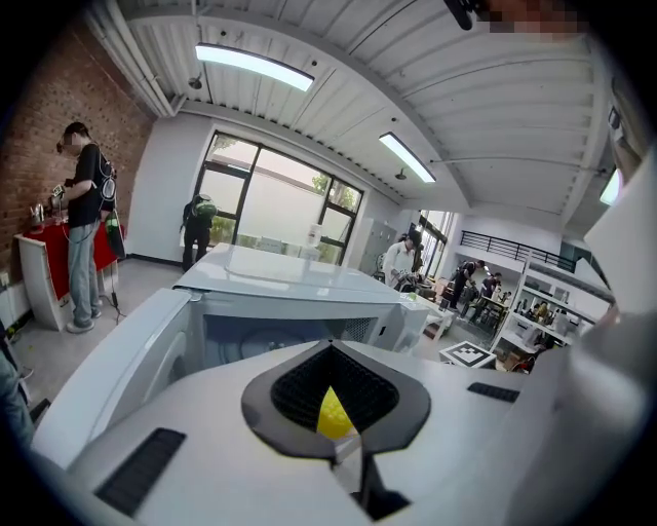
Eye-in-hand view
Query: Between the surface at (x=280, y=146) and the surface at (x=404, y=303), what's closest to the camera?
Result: It looks like the surface at (x=404, y=303) is nearer.
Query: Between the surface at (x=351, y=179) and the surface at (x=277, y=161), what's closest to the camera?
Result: It looks like the surface at (x=277, y=161) is nearer.
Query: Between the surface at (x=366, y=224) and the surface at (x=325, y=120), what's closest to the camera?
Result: It looks like the surface at (x=325, y=120) is nearer.
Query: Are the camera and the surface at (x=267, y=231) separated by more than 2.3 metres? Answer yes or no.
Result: Yes
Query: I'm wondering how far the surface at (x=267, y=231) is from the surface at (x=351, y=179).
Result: I'd say 2.27 metres.
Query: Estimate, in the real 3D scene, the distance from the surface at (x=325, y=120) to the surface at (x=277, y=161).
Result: approx 1.35 metres
